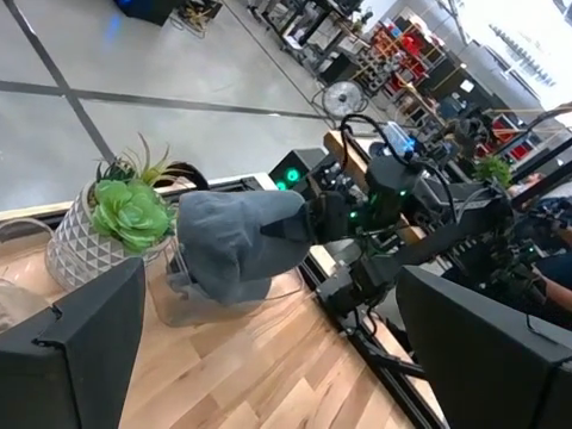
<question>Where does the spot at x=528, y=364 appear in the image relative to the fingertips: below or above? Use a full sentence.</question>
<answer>The spot at x=528, y=364 appears below the fingertips in the image.</answer>
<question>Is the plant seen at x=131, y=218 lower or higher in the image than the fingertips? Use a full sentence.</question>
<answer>The plant seen at x=131, y=218 is higher in the image.</answer>
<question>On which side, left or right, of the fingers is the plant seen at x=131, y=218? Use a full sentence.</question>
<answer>To bring the tool in line with the plant seen at x=131, y=218, nudge it left.</answer>
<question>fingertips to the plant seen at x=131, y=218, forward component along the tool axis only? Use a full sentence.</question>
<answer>The along-axis distance from the fingertips to the plant seen at x=131, y=218 works out to 34.3 cm.</answer>
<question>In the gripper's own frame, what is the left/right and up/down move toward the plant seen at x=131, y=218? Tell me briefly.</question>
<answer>Go 16.4 cm left and 10.5 cm down.</answer>
